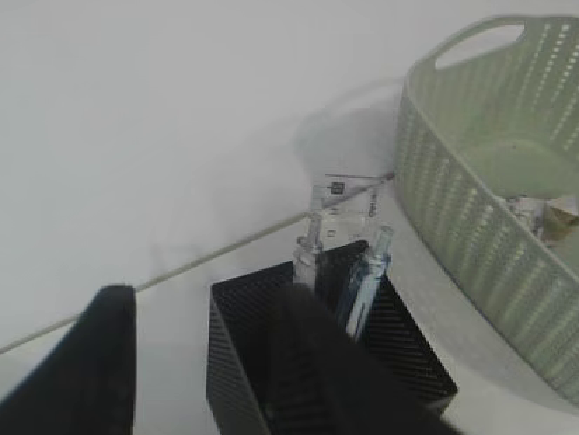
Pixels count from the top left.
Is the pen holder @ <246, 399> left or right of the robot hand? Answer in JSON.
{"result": "right"}
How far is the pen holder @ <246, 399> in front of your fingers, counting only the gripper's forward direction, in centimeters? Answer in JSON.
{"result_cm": 11.3}
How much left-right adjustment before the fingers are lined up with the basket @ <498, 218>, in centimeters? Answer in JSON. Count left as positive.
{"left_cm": -14.1}
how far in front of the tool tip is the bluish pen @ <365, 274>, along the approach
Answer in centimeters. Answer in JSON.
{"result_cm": 13.9}
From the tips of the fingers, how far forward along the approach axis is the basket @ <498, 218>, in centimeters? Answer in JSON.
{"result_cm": 19.4}
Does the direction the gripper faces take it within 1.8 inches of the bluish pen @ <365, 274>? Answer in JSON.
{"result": false}
